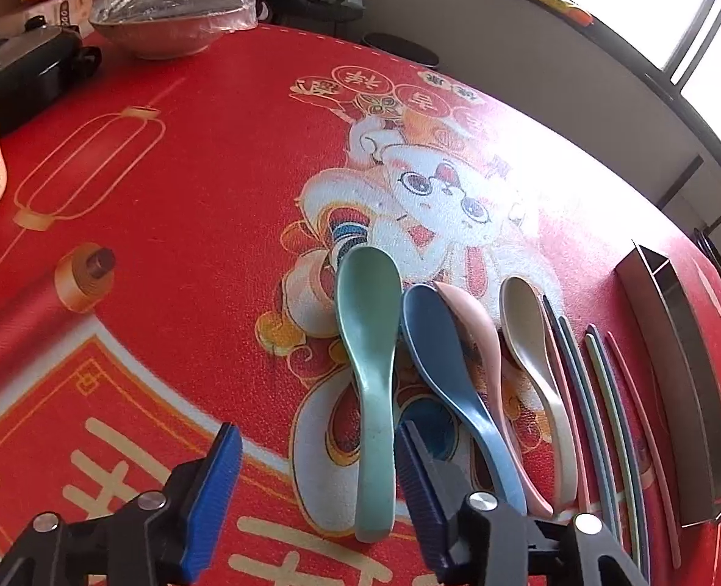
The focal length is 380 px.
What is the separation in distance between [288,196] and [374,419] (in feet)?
0.514

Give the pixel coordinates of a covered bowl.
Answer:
(172, 18)

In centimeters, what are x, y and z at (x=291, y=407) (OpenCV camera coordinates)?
(-3.2, 5.3, 16.7)

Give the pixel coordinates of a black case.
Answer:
(14, 74)

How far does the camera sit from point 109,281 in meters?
0.173

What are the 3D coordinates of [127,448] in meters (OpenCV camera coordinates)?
(-0.102, 0.067, 0.131)

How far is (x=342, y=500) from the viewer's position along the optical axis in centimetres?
14.9

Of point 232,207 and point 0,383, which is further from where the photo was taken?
point 232,207

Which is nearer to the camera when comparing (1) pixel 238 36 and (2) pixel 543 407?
(2) pixel 543 407

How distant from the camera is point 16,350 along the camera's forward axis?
133mm

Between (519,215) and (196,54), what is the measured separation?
39.2cm

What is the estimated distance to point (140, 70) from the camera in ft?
1.008

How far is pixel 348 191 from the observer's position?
10.32 inches

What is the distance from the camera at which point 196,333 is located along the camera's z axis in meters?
0.172

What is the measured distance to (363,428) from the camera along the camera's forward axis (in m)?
0.152

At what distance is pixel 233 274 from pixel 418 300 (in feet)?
0.332

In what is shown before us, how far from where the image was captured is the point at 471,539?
2.57 inches

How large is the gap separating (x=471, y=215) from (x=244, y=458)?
0.241 meters
